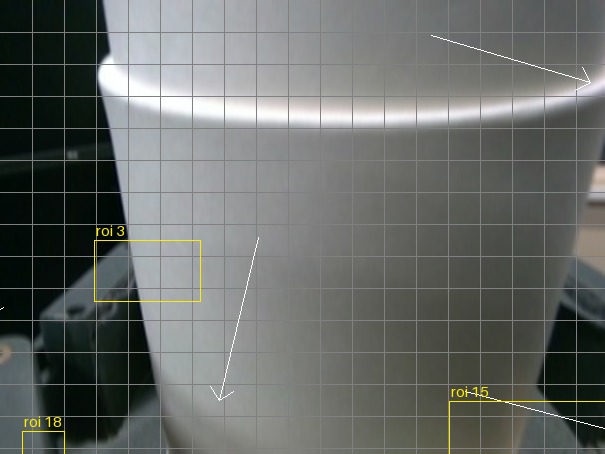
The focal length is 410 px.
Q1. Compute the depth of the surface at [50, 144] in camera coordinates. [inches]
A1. Around 42.4 in

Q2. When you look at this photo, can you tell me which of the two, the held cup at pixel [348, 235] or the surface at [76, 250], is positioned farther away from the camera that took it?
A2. The surface at [76, 250]

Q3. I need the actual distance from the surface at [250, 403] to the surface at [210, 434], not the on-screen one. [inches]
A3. Around 0.5 in

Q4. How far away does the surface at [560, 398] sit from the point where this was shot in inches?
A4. Around 3.1 in

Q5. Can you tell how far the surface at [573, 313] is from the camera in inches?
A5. Around 2.9 in

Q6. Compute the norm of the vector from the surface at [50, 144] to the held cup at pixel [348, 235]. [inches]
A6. Around 49.3 in

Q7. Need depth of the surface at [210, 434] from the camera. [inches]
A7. Around 2.5 in

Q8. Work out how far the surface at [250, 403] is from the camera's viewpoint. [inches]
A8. Around 2.2 in

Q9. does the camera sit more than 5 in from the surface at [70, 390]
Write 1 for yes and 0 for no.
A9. 0

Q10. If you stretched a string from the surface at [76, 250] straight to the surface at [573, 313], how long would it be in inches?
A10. Around 52.5 in

